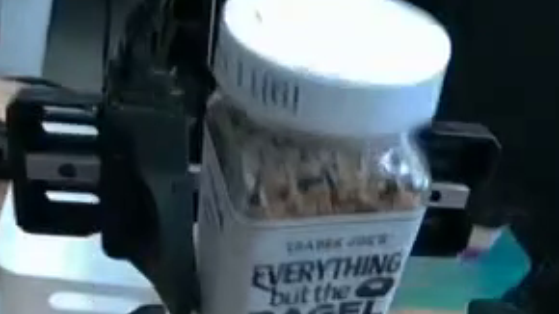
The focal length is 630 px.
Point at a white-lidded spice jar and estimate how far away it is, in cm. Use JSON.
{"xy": [330, 64], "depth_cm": 11.3}
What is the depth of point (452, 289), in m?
0.582
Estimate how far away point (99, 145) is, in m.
0.229
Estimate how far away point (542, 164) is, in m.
1.438
